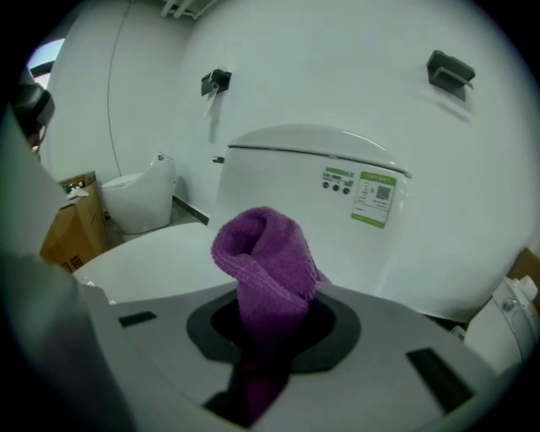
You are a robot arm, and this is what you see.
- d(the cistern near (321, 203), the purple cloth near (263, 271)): 163 millimetres.
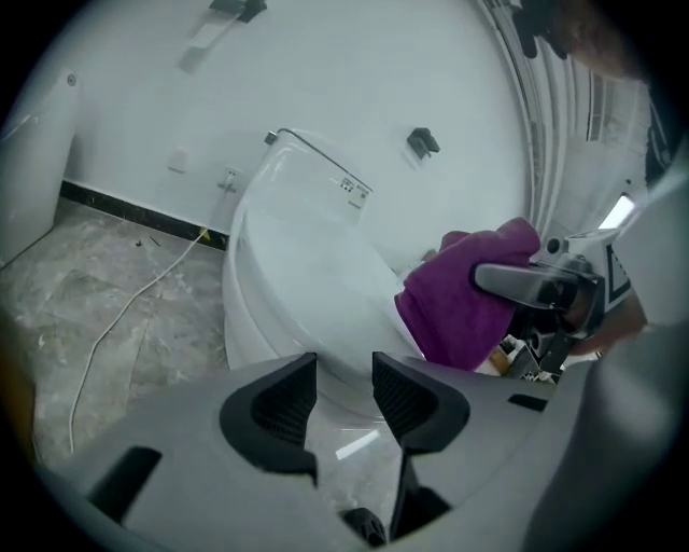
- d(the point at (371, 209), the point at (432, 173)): 503 millimetres.
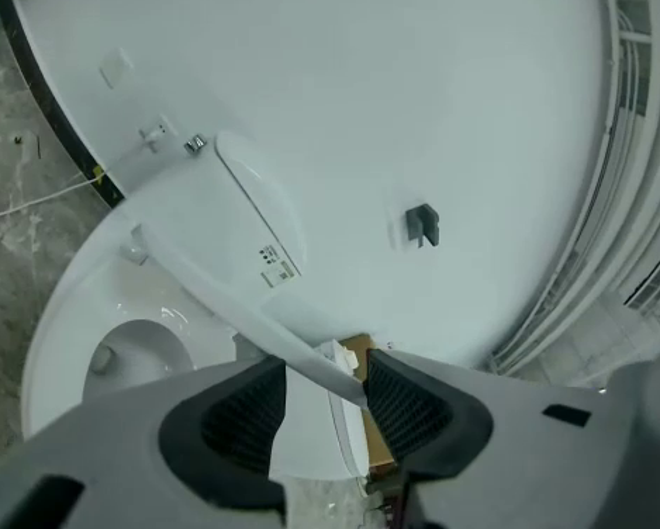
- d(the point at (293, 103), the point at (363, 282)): 820 millimetres.
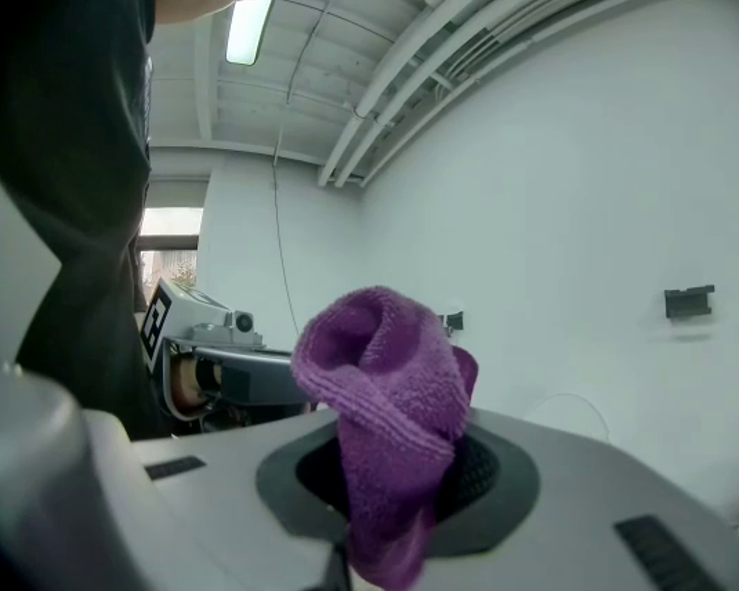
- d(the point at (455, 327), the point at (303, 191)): 1886 millimetres.
